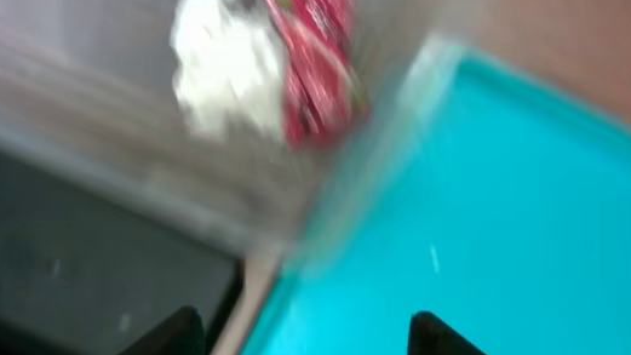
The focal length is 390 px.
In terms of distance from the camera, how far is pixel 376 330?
29.3cm

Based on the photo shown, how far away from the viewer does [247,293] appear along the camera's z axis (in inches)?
11.27

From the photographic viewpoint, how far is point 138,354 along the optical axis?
0.218 ft

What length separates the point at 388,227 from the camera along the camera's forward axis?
273 mm

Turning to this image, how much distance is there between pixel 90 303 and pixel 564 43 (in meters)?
0.37

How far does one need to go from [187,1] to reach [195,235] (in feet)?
0.50

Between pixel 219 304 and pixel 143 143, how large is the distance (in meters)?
0.13

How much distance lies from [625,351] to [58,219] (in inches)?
16.80

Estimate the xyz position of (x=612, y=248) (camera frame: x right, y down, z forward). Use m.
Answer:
(0.205, 0.049, 0.272)

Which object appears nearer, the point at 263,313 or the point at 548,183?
the point at 548,183

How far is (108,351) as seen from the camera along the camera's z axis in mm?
304

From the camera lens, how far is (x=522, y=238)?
27.2 cm

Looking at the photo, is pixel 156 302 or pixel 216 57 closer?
pixel 216 57

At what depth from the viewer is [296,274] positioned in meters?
0.28

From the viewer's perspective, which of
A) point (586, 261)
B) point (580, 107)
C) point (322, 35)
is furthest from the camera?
point (586, 261)

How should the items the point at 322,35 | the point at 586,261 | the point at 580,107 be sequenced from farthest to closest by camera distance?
the point at 586,261, the point at 580,107, the point at 322,35

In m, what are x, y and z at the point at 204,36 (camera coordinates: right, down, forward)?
(-0.061, -0.076, 0.214)

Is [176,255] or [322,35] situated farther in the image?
[176,255]

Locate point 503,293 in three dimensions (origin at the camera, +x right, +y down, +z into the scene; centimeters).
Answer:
(13.5, 8.4, 28.2)

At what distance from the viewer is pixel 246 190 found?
0.886 ft

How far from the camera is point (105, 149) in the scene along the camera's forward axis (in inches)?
10.44

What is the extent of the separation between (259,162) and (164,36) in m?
0.10

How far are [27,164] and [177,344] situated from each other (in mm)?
263
